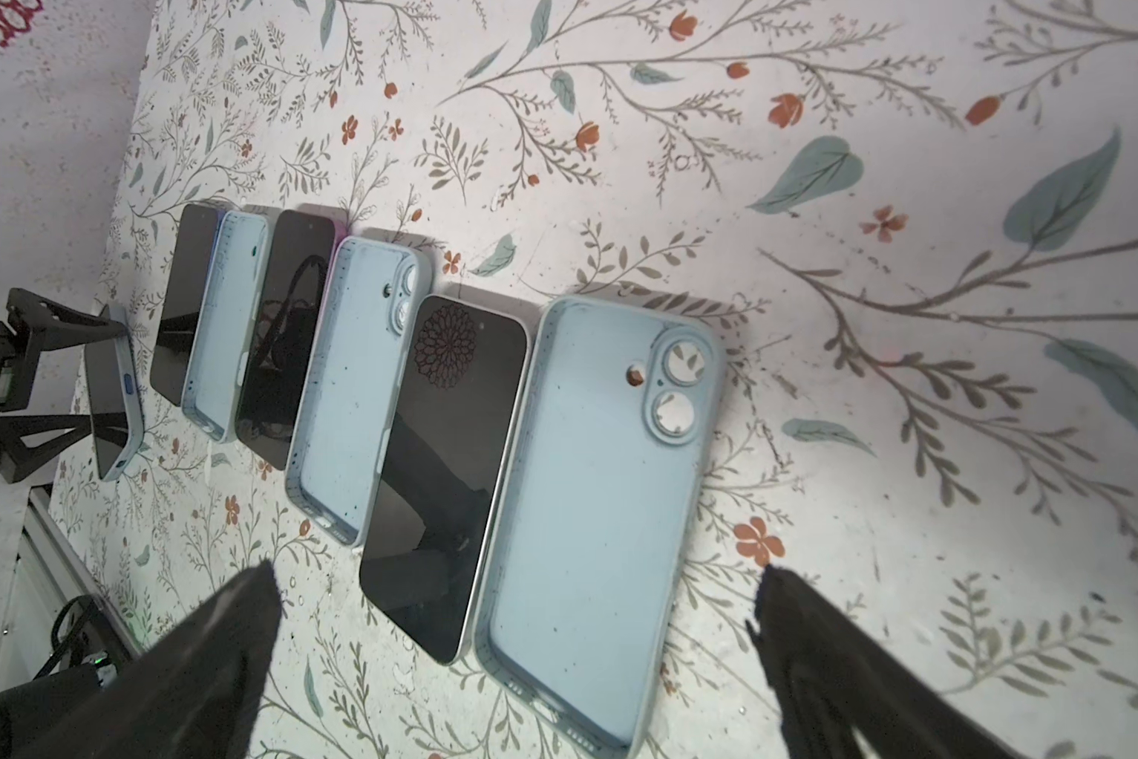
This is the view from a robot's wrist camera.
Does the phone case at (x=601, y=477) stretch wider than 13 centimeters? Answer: nope
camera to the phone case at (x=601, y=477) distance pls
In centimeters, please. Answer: 19.4 centimeters
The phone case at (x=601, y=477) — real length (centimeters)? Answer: 15.3 centimeters
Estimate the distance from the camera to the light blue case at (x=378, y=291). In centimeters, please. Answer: 28.0 centimeters
